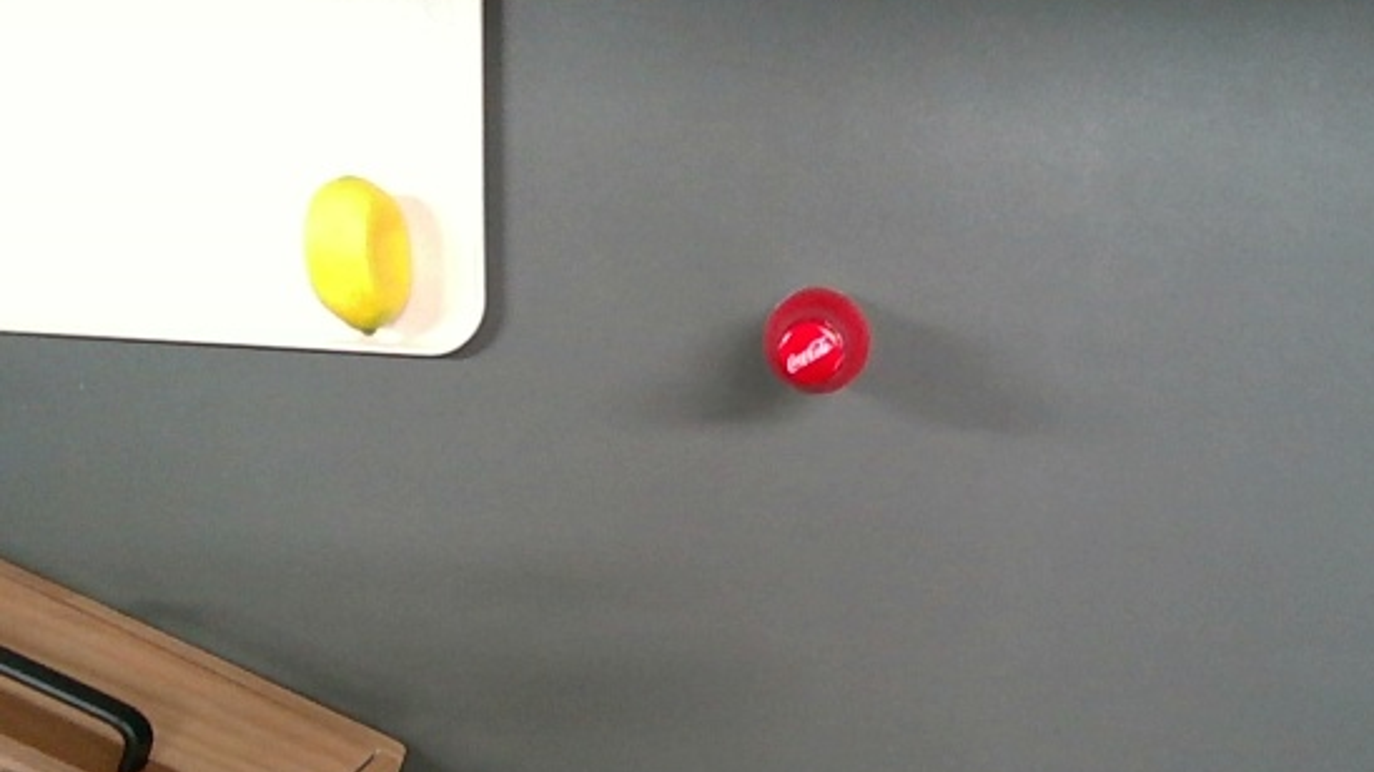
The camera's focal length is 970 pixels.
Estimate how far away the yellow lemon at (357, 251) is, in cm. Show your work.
True size ≈ 7.9 cm
Edge pixels: (357, 179), (357, 327)
Size in the image = 327 - 179 = 148 px
Distance from the camera = focal length * true size / size in the image = 970 * 7.9 / 148 = 51.8 cm
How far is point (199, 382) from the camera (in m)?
0.584
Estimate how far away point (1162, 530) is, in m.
0.590
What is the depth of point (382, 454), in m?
0.590
